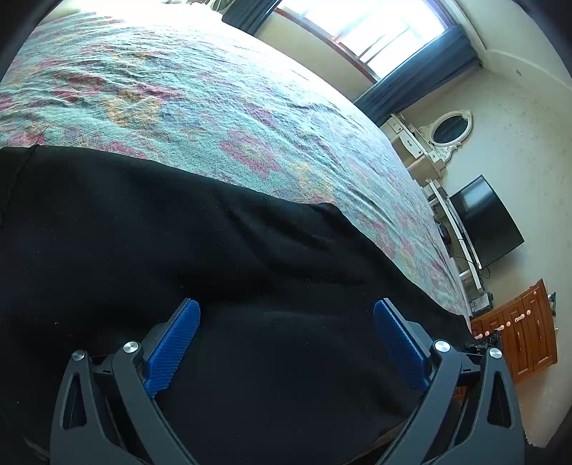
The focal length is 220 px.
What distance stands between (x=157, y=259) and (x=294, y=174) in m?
0.215

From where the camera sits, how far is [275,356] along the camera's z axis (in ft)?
0.376

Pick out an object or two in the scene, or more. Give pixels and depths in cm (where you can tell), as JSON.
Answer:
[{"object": "TV", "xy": [486, 222]}, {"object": "floral bedspread", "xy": [179, 93], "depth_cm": 21.7}, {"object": "wooden cabinet", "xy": [522, 333]}, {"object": "white mirror", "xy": [450, 129]}]

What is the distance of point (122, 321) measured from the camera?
0.073 m

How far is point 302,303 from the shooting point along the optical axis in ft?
0.509

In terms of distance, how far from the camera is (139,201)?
0.326 feet

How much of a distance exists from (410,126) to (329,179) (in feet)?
10.178

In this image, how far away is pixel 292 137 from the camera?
13.26 inches

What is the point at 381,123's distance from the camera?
269.7cm

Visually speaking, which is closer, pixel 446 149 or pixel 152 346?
pixel 152 346

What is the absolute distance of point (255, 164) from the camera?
232mm

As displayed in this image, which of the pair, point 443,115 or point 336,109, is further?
point 443,115

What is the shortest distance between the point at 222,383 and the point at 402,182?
0.976 meters

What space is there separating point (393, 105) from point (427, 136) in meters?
0.669

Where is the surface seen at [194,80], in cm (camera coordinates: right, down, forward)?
(-14.5, -25.3, 25.6)

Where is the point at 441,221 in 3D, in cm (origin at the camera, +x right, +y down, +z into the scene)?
(154.0, -19.0, 178.2)

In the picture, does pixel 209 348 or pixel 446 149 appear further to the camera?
pixel 446 149

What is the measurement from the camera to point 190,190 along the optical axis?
12.4 cm
